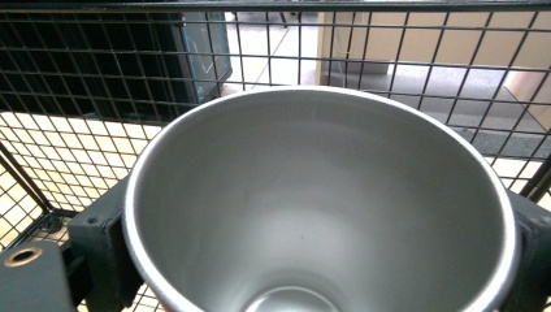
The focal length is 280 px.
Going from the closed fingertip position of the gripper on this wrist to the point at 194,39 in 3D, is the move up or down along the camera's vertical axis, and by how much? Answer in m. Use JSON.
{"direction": "up", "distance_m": 0.601}

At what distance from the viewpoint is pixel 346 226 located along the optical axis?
137 millimetres

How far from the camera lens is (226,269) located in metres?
0.128

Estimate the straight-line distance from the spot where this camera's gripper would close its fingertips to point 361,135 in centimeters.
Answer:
3.0

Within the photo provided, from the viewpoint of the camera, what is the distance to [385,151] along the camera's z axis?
0.107 metres

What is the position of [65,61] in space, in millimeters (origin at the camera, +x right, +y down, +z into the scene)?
(-843, -379, 1129)

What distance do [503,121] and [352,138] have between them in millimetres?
1892

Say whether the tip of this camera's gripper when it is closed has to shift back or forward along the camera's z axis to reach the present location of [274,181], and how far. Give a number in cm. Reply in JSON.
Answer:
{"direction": "forward", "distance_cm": 2.6}

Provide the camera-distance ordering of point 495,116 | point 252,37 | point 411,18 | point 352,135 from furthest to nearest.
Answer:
point 252,37
point 495,116
point 411,18
point 352,135

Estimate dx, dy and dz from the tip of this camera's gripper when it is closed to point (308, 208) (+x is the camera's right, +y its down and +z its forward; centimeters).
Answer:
(0.9, 2.1, 3.4)

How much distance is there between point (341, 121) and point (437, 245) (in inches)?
2.16

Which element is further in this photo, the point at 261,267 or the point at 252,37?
the point at 252,37

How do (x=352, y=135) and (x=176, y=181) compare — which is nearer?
(x=176, y=181)

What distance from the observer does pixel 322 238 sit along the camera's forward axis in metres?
0.147

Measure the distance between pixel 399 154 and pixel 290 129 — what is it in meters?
0.045

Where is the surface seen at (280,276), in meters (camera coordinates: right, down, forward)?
(0.003, 0.068, 0.159)

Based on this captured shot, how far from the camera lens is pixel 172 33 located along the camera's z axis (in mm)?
1160

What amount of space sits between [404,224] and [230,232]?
0.240 ft

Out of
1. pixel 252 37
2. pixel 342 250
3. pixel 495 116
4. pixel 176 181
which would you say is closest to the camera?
pixel 176 181

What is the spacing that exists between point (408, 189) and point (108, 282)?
0.096 meters

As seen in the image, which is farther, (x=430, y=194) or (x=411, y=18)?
(x=411, y=18)

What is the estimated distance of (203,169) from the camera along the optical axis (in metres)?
0.103

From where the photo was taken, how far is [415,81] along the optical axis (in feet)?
6.179

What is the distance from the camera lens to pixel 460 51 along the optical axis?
1.245m

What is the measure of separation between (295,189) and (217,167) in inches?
1.85

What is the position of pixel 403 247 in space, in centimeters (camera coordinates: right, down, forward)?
(4.7, 3.4, 10.3)

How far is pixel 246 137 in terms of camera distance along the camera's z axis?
11.7 cm
